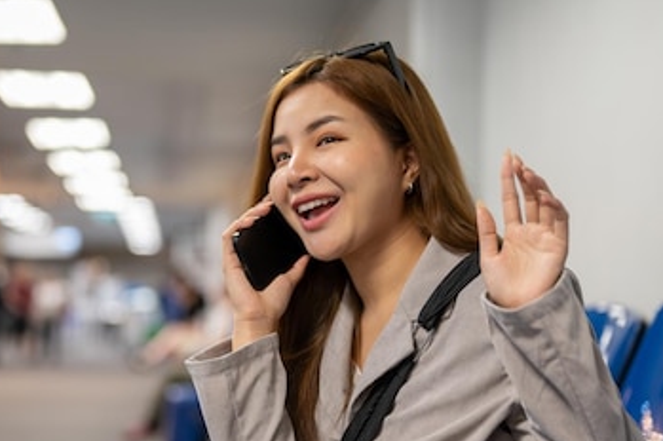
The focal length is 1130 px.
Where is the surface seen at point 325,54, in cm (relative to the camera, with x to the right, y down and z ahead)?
(-1, -24, 163)

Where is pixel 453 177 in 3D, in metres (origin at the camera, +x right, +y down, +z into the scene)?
(0.16, -0.06, 1.54)

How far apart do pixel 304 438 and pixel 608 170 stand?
1539mm

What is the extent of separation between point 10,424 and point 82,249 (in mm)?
31121

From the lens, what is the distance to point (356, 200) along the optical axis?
5.05ft

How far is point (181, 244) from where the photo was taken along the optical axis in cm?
2784

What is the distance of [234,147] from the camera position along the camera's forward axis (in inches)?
471

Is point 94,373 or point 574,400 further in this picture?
point 94,373

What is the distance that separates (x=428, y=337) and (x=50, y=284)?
1745cm

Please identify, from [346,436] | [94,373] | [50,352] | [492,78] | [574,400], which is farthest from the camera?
[50,352]

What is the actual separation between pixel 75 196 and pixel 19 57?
994 cm

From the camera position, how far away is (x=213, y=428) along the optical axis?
1.50 metres

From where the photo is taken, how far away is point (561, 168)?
3252 mm

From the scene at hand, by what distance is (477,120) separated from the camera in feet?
13.8

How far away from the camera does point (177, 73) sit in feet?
26.2

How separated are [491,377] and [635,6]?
160 cm

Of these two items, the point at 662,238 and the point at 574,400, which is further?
the point at 662,238

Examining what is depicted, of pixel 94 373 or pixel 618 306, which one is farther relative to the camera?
pixel 94 373

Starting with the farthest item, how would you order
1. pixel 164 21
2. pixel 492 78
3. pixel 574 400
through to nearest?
1. pixel 164 21
2. pixel 492 78
3. pixel 574 400

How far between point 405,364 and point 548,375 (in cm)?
28

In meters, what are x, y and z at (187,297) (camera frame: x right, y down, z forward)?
(-1.26, 0.67, 9.75)

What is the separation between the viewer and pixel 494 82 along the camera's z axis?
13.2 ft

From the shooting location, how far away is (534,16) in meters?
3.56
